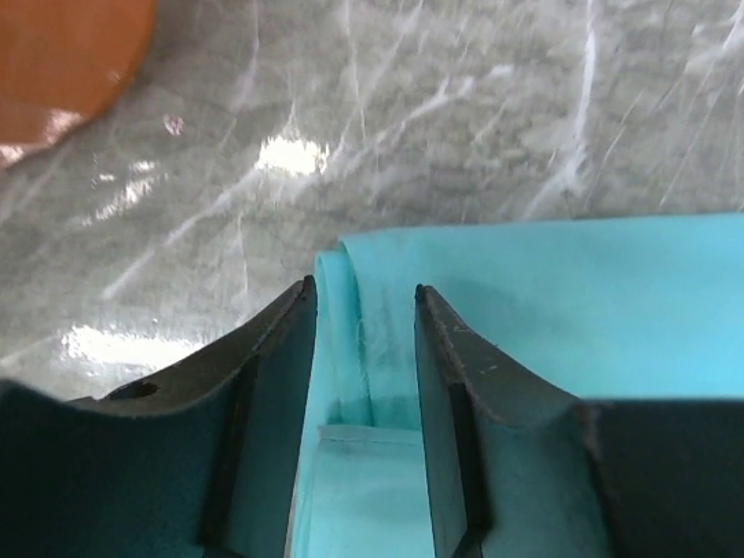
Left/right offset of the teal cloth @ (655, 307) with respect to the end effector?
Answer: From here, 0.106 meters right.
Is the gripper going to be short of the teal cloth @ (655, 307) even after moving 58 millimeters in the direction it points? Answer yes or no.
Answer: No
